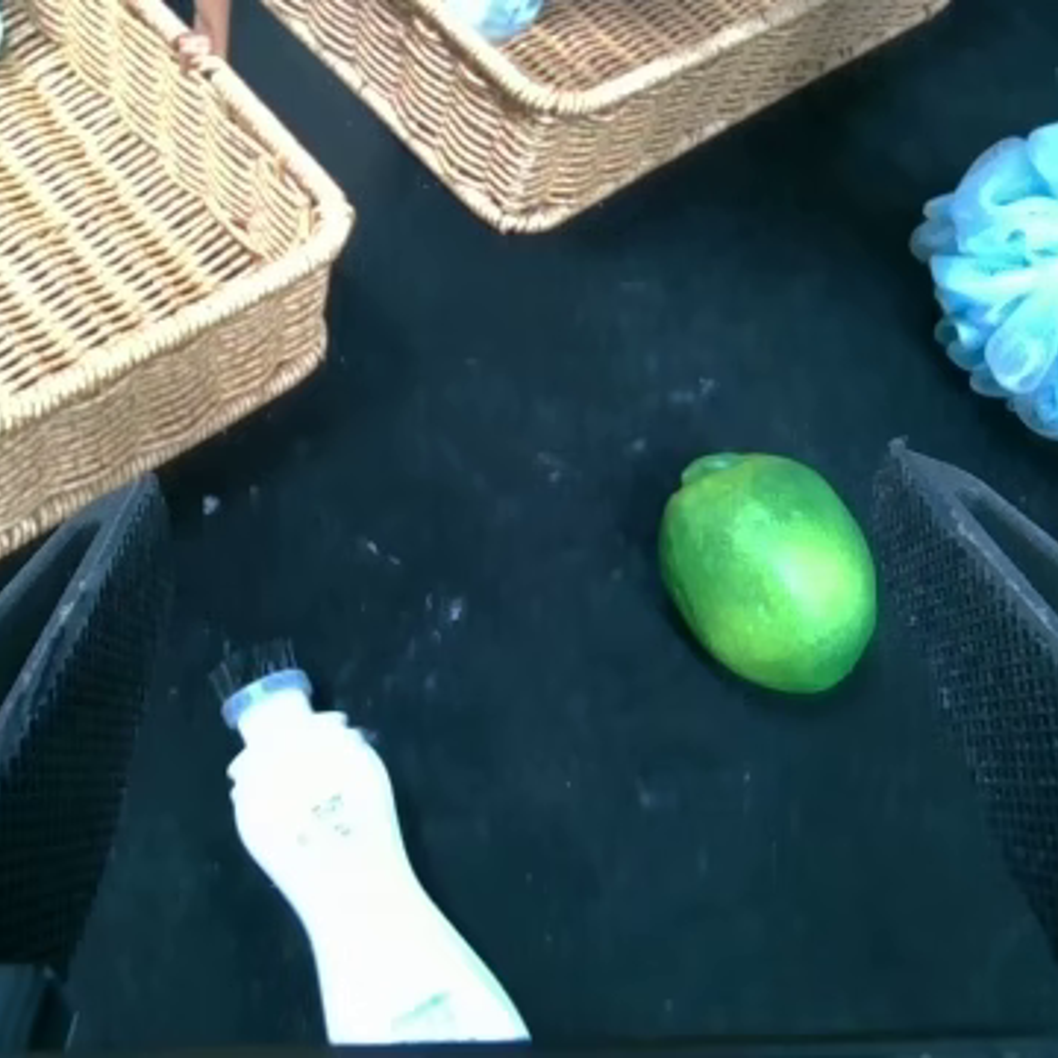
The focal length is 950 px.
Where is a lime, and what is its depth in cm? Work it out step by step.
Location: (765, 556)
Edges: (767, 456), (767, 686)
Size in pixels = 686 - 456 = 230 px
Physical size: about 7.4 cm
Distance from the camera = focal length * physical size / size in pixels = 950 * 7.4 / 230 = 30.6 cm
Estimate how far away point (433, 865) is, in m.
0.283
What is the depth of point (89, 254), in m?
0.353
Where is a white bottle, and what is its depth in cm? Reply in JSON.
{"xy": [407, 983], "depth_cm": 23.4}
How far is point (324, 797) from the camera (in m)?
0.253
